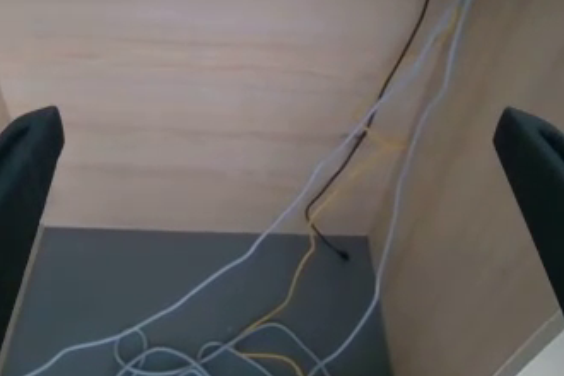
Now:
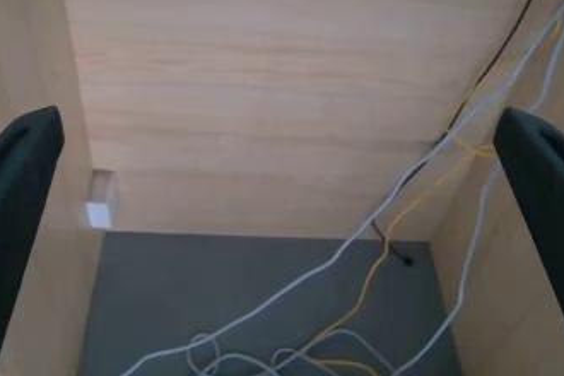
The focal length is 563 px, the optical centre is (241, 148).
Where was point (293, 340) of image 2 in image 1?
[221, 334]
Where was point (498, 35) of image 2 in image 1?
[405, 27]
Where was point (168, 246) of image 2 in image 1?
[103, 241]
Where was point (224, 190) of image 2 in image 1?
[155, 185]
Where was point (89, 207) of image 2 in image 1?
hidden
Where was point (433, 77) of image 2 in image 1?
[346, 70]
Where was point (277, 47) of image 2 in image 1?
[186, 40]
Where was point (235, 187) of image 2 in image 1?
[165, 181]
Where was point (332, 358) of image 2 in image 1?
[258, 351]
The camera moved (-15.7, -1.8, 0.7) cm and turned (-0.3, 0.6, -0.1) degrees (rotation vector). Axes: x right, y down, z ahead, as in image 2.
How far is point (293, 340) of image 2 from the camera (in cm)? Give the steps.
In image 1: (221, 334)
Lens distortion: small
With the camera's turn undone = (221, 334) rotated by (0.3, -0.6, 0.1) degrees = (215, 331)
Disparity in x = 215 - 293 = -78 px
Pixels from centre = 215 - 241 = -26 px
Depth = (focal length · move right - pixels from centre · move ahead) / disparity = (563 · (-15.7) - (-26) · 0.7) / (-78) = (-8839.1 - (-18.2)) / (-78) = -8820.9 / (-78) = 113.1 cm
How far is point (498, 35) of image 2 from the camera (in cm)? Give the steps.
In image 1: (405, 27)
Lens distortion: small
With the camera's turn undone = (405, 27) rotated by (0.3, -0.6, 0.1) degrees = (399, 25)
Disparity in x = 399 - 498 = -99 px
Pixels from centre = 399 - 241 = 158 px
Depth = (focal length · move right - pixels from centre · move ahead) / disparity = (563 · (-15.7) - 158 · 0.7) / (-99) = (-8839.1 - 110.6) / (-99) = -8949.7 / (-99) = 90.4 cm
